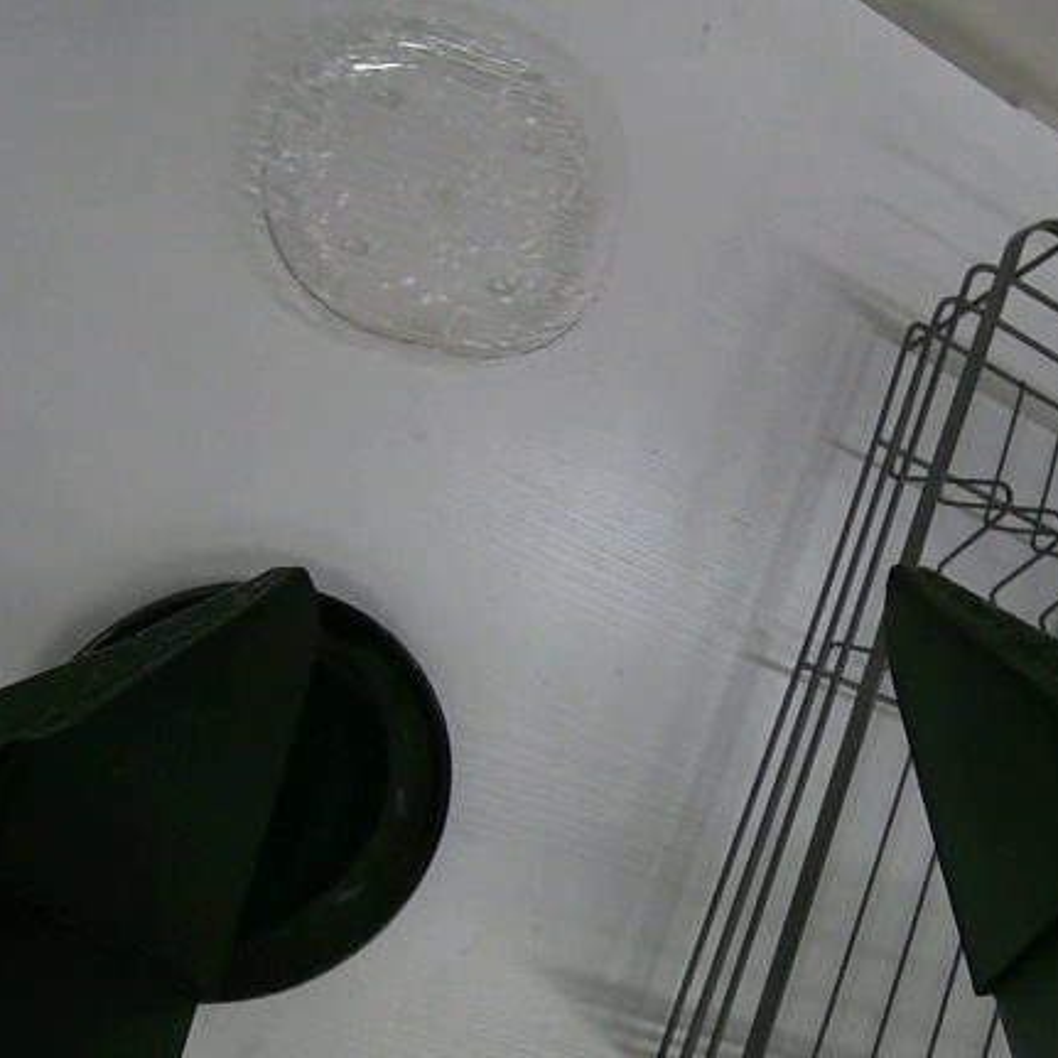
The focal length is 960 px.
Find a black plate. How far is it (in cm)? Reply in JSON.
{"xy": [359, 813], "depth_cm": 36.8}
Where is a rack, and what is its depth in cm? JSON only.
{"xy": [1051, 445], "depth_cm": 50.9}
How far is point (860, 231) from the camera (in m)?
0.47
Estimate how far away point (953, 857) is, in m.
0.12
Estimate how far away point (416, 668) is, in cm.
37.2
